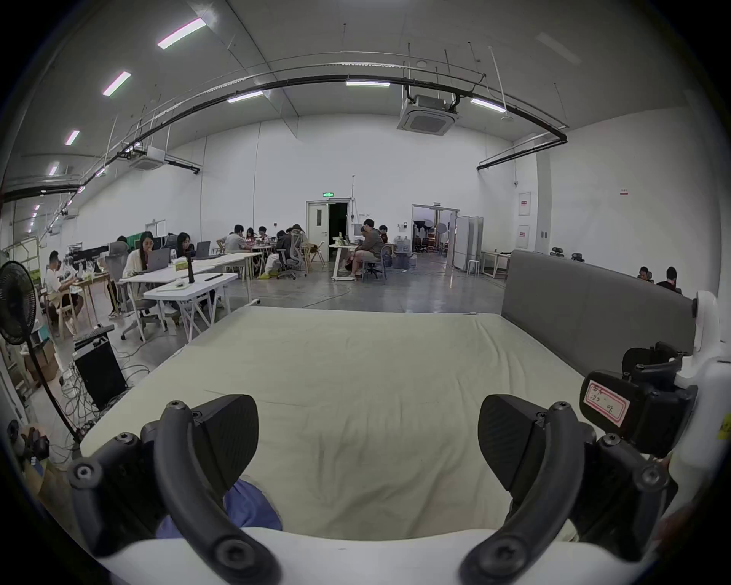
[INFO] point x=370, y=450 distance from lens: 47.0 centimetres
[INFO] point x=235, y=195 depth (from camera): 515.6 centimetres
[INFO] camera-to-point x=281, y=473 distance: 37.4 centimetres
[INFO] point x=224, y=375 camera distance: 70.1 centimetres
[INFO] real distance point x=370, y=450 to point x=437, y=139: 704.7 centimetres
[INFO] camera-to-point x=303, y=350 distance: 94.8 centimetres
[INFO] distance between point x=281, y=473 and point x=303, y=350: 60.4 centimetres
